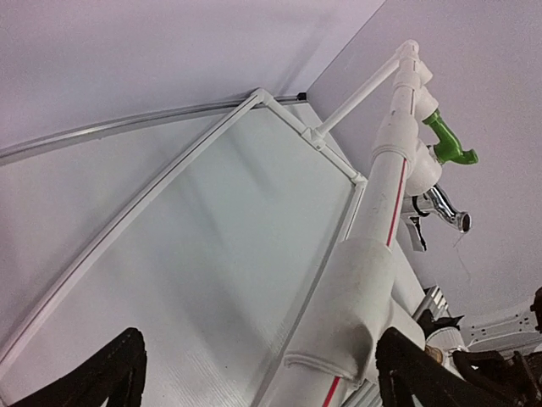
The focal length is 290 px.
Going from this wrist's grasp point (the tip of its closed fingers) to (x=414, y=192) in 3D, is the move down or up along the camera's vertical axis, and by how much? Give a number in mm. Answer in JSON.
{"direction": "up", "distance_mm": 56}

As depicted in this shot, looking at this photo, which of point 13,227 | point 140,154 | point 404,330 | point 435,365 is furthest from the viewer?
point 140,154

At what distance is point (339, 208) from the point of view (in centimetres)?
72.1

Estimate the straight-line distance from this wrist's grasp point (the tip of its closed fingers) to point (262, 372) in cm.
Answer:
43.1

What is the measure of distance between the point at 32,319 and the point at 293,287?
46.9cm

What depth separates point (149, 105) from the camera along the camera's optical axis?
57.0cm

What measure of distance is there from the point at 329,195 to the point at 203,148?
0.337 meters

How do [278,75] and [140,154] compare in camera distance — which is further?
[278,75]

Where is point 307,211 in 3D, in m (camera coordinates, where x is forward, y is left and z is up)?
(0.662, -0.103, -0.030)

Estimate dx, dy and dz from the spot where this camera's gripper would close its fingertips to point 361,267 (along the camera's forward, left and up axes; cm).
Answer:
(2.3, -4.2, 2.2)

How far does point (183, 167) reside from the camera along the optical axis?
54.3cm

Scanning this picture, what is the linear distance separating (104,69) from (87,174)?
0.189 m

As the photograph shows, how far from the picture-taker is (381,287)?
0.371 ft

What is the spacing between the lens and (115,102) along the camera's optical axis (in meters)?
0.498

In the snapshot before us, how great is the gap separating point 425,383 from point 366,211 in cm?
10.0

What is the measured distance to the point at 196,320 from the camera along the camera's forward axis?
438mm

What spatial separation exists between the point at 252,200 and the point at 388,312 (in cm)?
50.0

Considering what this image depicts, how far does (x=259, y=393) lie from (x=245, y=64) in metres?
0.679

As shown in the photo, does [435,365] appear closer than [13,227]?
Yes

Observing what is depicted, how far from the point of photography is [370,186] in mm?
166

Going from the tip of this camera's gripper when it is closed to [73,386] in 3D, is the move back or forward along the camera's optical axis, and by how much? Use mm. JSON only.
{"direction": "back", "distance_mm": 41}

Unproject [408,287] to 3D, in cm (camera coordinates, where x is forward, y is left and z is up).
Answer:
(72.1, -41.0, -24.9)

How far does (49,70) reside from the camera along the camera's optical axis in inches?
13.26

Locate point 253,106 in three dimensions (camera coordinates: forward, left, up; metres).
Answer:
(0.732, 0.026, 0.242)

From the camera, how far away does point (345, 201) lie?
2.438 ft

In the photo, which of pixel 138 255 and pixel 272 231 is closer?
pixel 138 255

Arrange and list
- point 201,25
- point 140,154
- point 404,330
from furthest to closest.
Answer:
point 140,154 → point 201,25 → point 404,330
